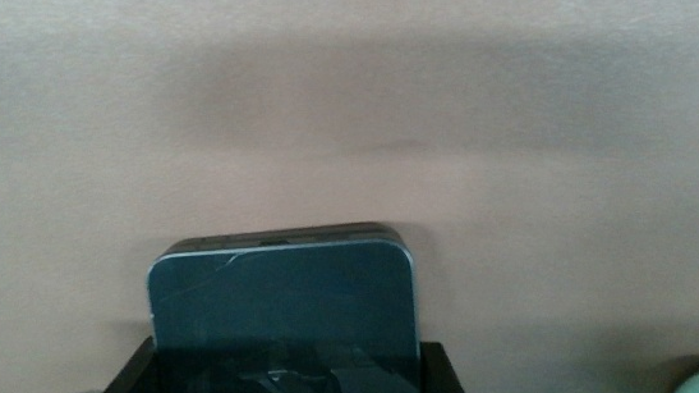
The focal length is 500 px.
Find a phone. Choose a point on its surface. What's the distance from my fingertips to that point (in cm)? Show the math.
Where the fingertips would meet: at (299, 359), depth ≈ 16.4 cm
Phone: at (286, 342), depth ≈ 13.4 cm
Forward = object depth − fingertip depth = 13.4 − 16.4 = -3.0 cm
Right of the fingertips ≈ -0.1 cm
Down from the fingertips ≈ -1.5 cm
Distance = √(forward² + right² + down²) = √((-3.0)² + (-0.1)² + (-1.5)²) = 3.4 cm
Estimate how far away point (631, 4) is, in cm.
13.0
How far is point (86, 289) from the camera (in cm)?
14.9
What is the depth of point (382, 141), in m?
0.138
